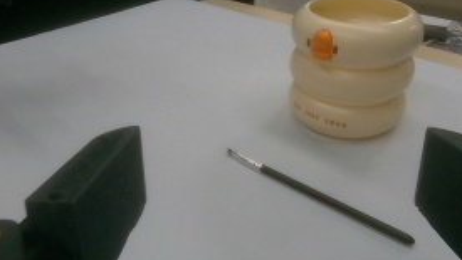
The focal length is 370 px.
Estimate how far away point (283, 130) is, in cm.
32.7
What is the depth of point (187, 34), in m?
0.532
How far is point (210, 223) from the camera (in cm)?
24.1
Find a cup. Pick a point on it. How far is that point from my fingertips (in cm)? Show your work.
Where the fingertips would meet: at (275, 141), depth ≈ 11.2 cm
Cup: at (355, 64), depth ≈ 26.8 cm
Forward = object depth - fingertip depth = 26.8 - 11.2 = 15.6 cm
Right of the fingertips ≈ 7.1 cm
Down from the fingertips ≈ -4.8 cm
Total distance = √(forward² + right² + down²) = √(15.6² + 7.1² + (-4.8)²) = 17.8 cm
